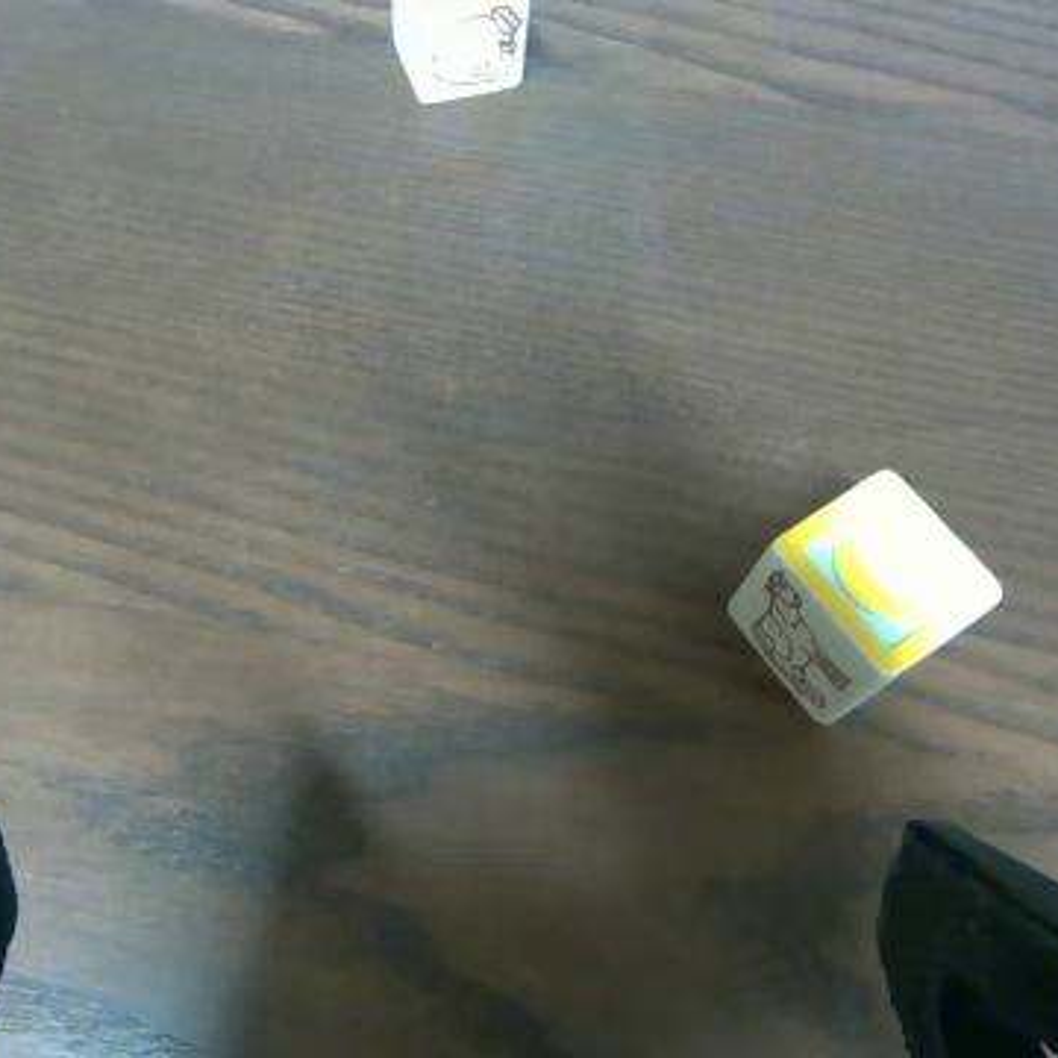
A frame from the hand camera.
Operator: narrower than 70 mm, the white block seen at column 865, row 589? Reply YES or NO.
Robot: YES
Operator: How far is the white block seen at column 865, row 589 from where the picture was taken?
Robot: About 16.2 cm.
